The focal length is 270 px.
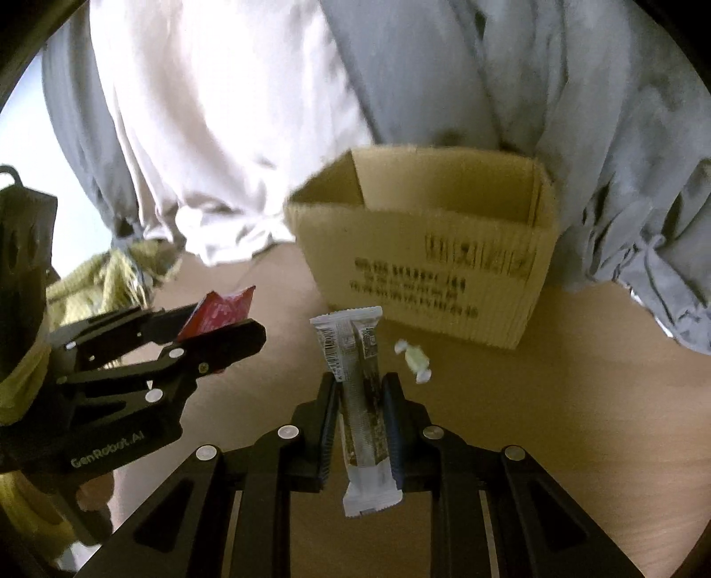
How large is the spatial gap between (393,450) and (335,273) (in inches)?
8.84

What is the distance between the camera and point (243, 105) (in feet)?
0.81

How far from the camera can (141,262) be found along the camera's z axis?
1.515 feet

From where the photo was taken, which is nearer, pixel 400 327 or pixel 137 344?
pixel 137 344

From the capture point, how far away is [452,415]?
0.22 meters

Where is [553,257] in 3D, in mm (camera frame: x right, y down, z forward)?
(229, -55, 261)

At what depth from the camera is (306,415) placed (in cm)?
8.3

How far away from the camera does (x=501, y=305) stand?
0.674 feet

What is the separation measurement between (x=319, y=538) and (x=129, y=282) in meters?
0.60

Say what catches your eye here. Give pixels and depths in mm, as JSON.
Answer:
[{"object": "box", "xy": [422, 276], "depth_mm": 225}]

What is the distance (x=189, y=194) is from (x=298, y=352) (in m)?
0.34

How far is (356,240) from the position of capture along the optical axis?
22.7 centimetres

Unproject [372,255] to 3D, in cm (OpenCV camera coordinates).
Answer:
(1.1, -4.2, 23.3)

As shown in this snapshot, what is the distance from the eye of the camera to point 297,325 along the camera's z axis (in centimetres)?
33.4

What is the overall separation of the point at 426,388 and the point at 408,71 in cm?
32.2

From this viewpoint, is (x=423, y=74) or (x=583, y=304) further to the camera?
(x=583, y=304)

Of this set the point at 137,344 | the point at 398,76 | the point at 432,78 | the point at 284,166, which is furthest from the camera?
the point at 284,166

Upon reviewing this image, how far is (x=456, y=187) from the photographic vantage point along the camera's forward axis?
28.5cm
